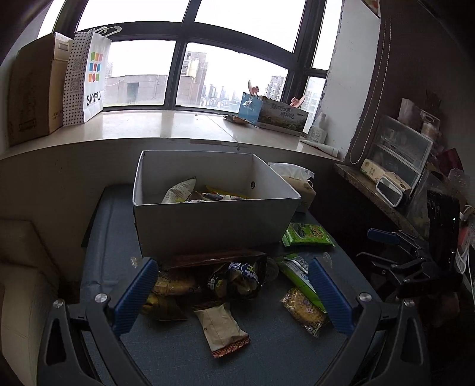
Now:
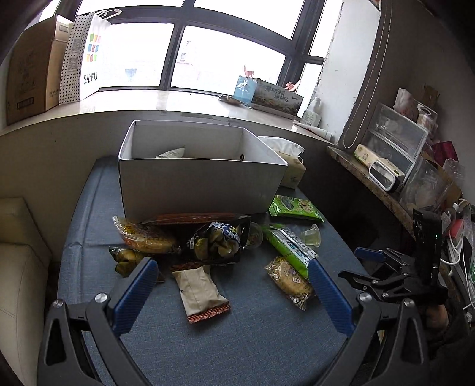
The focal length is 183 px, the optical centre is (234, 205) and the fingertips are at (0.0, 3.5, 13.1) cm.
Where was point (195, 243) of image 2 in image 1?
[216, 283]
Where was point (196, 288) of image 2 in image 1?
[219, 325]
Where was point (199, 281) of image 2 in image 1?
[221, 320]
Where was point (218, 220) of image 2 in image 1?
[236, 260]
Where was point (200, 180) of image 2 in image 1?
[216, 221]
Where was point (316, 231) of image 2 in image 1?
[328, 259]
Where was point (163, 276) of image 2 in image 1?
[185, 315]
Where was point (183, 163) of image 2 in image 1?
[197, 205]
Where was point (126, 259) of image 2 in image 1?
[149, 303]
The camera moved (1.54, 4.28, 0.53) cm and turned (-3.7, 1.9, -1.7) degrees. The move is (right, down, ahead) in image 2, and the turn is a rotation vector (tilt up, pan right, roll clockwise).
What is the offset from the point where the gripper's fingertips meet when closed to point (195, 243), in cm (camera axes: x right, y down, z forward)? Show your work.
Match in image 1: (216, 283)
Lens distortion: too large to triangulate
Depth: about 23.9 cm
Right of the camera = (x - centre x) * depth / focal length = (195 - 234) * 23.9 / 183 = -5.1 cm
Down from the camera = (y - centre y) * depth / focal length = (243 - 205) * 23.9 / 183 = 5.0 cm
From the fingertips = (right, down, depth) - fingertips = (-5.1, 5.0, 23.9) - (0.0, 3.5, 13.1) = (-5.1, 1.5, 10.8) cm
If I closed now, would that point be between the fingertips? no
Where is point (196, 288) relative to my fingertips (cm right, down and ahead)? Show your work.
Match in image 1: (219, 325)
Lens distortion: too large to triangulate
Depth: about 20.8 cm
Right of the camera: about -4.6 cm
Down from the camera: about 10.2 cm
From the fingertips = (right, down, depth) - fingertips = (-4.6, 10.2, 20.8) - (0.0, 3.5, 13.1) = (-4.6, 6.7, 7.7) cm
If I closed now, would that point be between the fingertips? no
